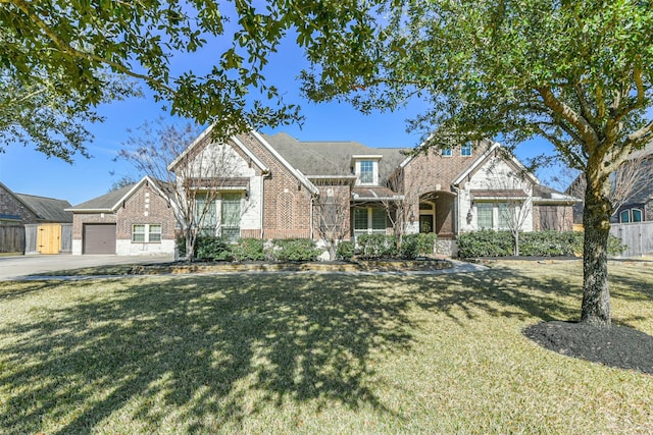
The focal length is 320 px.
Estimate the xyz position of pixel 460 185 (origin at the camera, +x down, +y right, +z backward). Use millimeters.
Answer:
(-1869, 7926, -19047)

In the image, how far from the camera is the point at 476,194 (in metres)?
18.7

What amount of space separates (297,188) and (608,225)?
12796 millimetres

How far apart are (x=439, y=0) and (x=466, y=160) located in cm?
1714

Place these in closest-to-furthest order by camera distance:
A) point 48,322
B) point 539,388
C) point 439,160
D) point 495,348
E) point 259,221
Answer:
point 539,388
point 495,348
point 48,322
point 259,221
point 439,160

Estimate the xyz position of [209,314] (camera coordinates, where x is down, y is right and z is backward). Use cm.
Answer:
(188, -227, -626)

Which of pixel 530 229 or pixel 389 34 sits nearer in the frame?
pixel 389 34

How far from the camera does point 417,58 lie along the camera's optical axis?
187 inches

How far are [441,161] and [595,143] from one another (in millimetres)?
15548

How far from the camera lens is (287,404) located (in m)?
3.12

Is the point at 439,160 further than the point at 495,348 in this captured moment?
Yes

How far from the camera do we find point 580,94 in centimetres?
475

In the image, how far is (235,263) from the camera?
1328 cm

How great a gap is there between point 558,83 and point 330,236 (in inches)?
432

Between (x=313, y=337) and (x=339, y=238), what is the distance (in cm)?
994

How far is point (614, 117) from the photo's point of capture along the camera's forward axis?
4.78 meters

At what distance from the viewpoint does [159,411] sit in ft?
9.90

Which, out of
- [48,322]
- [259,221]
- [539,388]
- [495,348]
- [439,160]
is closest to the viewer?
[539,388]

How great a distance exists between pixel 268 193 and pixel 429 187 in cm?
991

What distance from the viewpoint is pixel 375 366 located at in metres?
3.95

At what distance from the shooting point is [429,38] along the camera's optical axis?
534cm

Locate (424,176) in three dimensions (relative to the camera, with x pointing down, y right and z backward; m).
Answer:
(-2.50, 6.04, -19.78)
